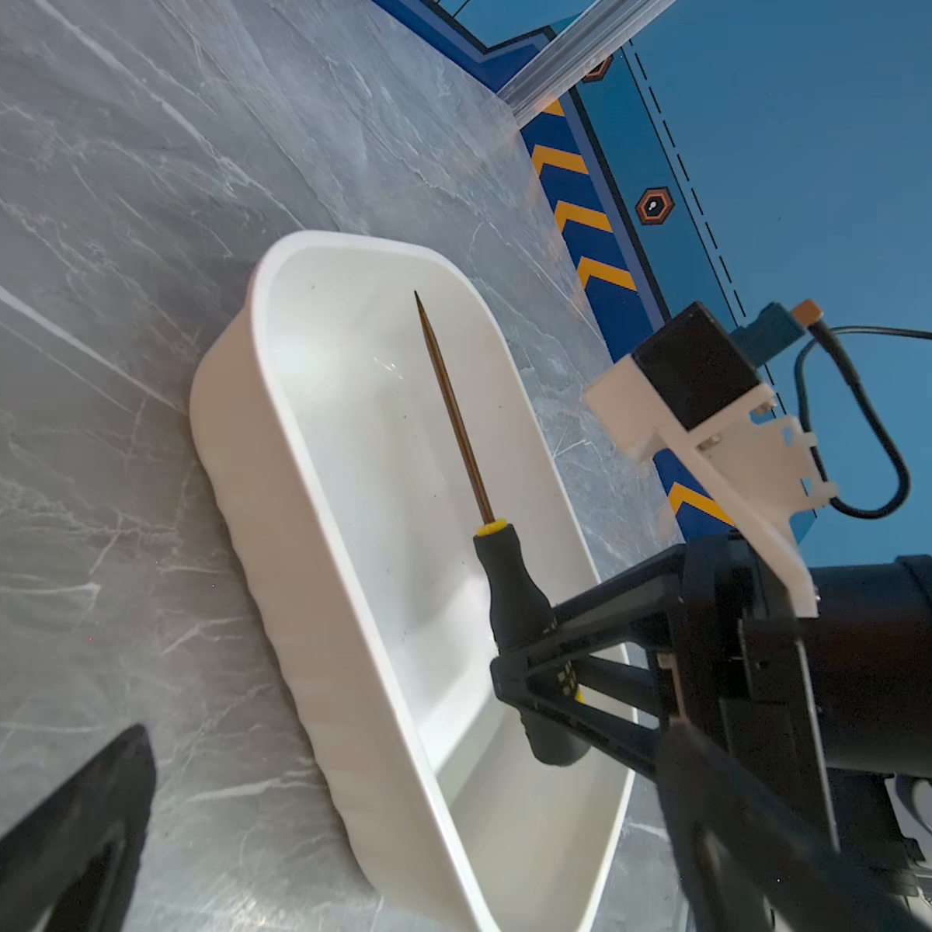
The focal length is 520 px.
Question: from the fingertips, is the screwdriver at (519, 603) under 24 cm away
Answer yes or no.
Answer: Yes

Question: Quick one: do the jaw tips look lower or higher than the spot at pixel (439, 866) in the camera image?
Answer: Higher

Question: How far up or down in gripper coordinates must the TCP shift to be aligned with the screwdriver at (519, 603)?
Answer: Down: 6.1 cm

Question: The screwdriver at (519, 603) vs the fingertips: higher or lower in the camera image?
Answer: Higher

